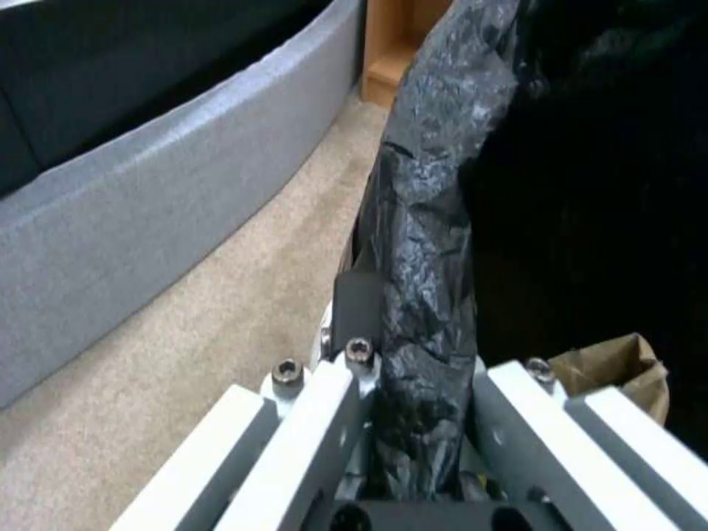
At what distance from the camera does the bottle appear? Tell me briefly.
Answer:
The camera can't see the bottle from here.
Give the pixel coordinates of the crumpled brown paper packet.
Answer:
(x=619, y=369)
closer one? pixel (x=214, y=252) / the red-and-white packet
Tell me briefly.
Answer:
I don't see any red-and-white packet in this image.
